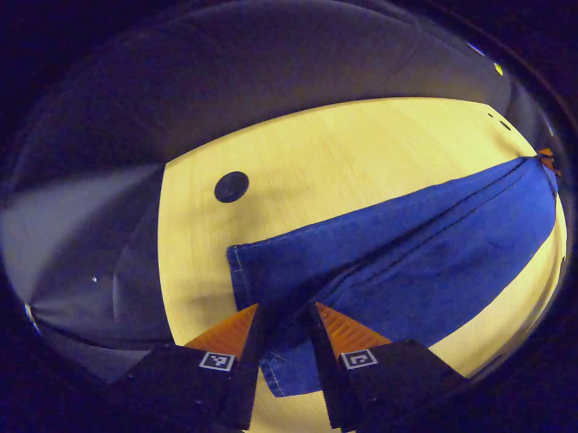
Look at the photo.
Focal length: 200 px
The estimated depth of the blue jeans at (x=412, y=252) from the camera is 173 millimeters.
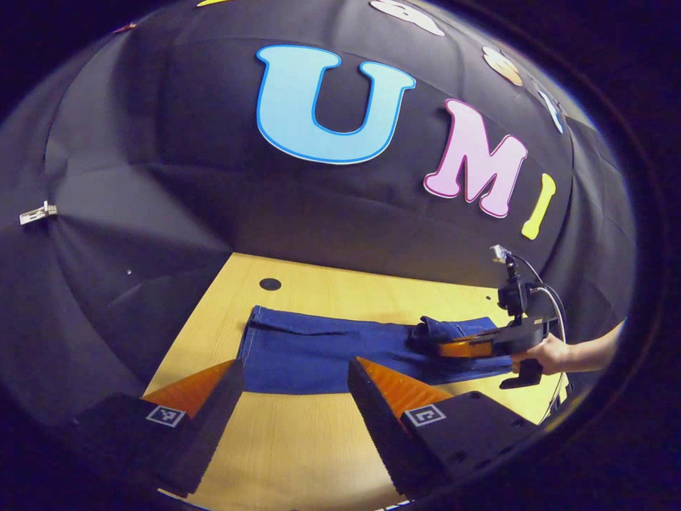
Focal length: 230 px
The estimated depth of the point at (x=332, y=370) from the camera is 342 millimeters.
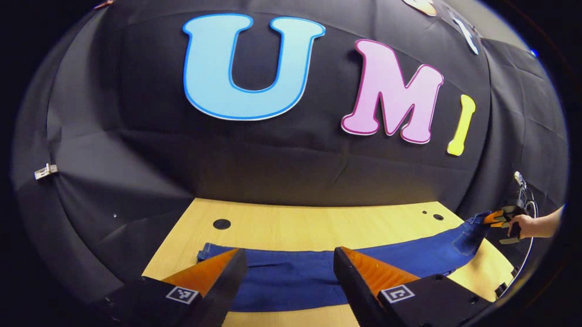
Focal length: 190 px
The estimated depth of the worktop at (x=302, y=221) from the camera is 548 millimeters.
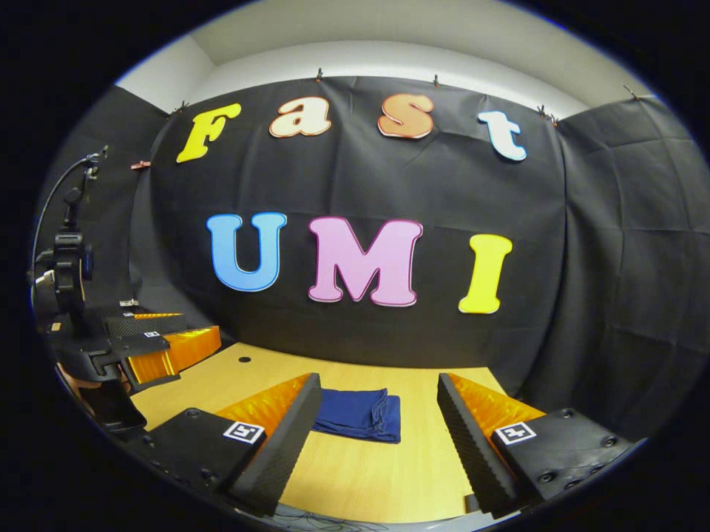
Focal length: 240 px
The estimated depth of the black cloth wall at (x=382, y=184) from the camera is 747 millimeters.
